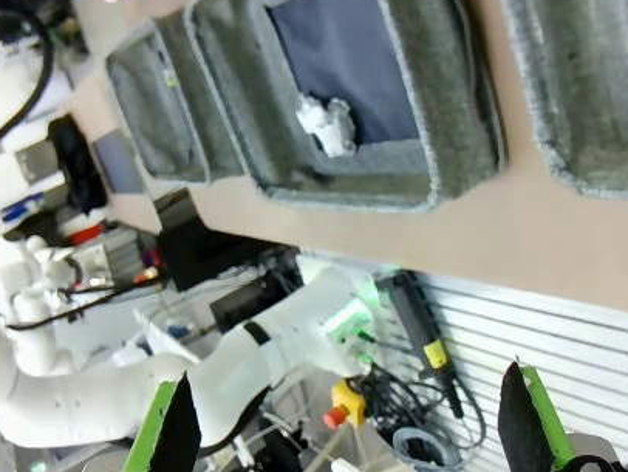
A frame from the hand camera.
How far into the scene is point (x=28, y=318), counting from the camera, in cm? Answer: I'd estimate 156.7 centimeters.
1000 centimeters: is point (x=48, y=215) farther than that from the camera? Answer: no
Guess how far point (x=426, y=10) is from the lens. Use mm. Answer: Depth: 339 millimeters.
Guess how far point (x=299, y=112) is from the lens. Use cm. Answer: About 58.2 centimeters from the camera.
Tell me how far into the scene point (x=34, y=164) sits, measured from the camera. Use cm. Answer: 520.6 centimeters, roughly.
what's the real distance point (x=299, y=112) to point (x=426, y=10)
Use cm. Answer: Looks like 25.9 centimeters.
